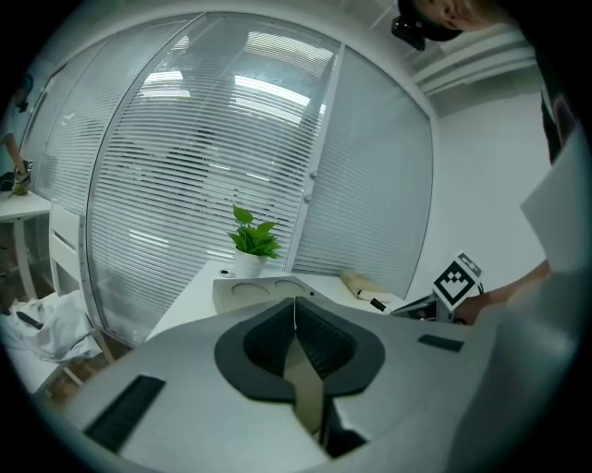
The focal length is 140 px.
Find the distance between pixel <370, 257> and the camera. About 74.8 centimeters.
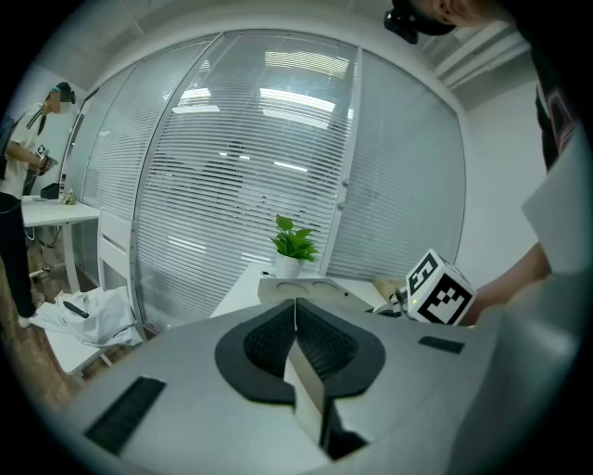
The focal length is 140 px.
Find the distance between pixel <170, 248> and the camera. About 55.1 centimeters.
